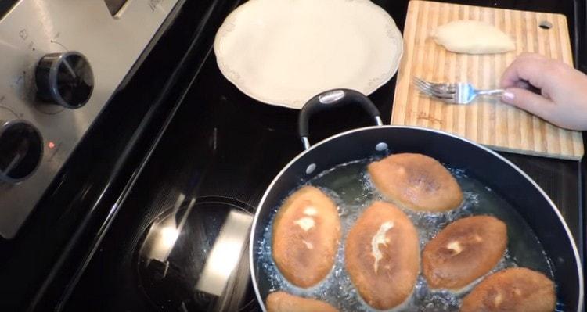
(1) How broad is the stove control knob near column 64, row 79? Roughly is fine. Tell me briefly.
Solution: Roughly 0.05 m.
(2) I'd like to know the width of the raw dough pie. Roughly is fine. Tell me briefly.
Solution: Maybe 0.04 m.
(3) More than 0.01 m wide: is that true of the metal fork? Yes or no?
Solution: Yes.
